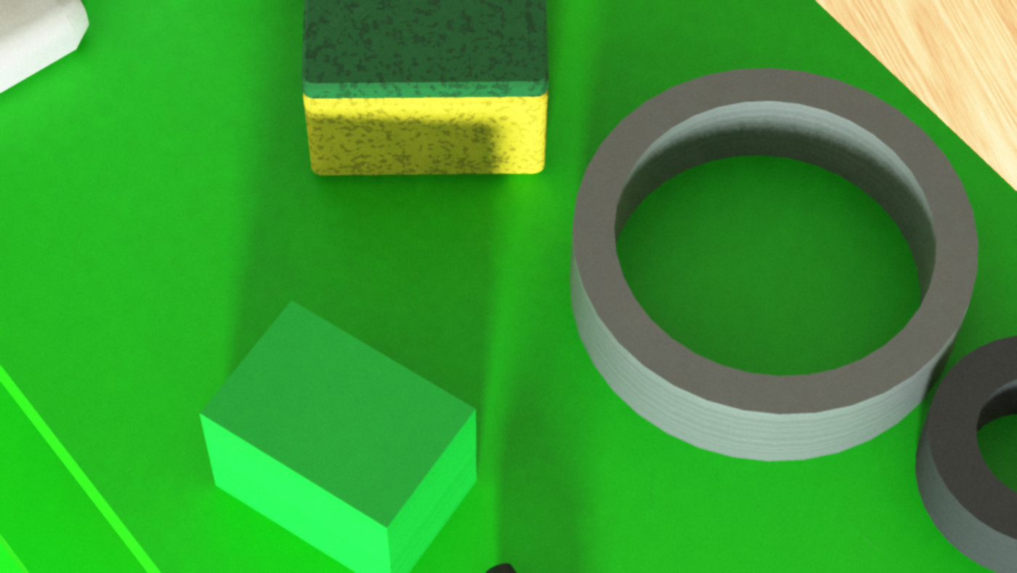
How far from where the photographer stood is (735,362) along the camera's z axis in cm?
57.3

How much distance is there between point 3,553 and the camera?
3.402ft

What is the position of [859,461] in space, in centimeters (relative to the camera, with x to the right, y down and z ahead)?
(8.2, 4.1, 56.0)

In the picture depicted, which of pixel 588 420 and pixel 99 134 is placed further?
pixel 99 134

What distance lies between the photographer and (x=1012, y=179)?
142.7cm

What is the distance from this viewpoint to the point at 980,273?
0.586 metres

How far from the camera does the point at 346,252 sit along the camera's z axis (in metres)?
0.588

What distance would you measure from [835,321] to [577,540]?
0.086 m

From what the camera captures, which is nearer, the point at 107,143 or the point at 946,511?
the point at 946,511

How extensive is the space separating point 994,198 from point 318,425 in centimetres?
18.7

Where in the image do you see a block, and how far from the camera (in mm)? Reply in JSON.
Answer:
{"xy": [341, 444], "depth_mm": 521}

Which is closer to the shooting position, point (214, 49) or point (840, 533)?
point (840, 533)

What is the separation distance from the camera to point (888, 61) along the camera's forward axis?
1.469 m

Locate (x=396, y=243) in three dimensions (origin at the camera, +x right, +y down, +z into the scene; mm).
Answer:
(-28, -11, 589)

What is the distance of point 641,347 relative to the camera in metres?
0.548

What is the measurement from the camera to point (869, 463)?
0.560 metres

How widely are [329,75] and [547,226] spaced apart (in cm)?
6.8
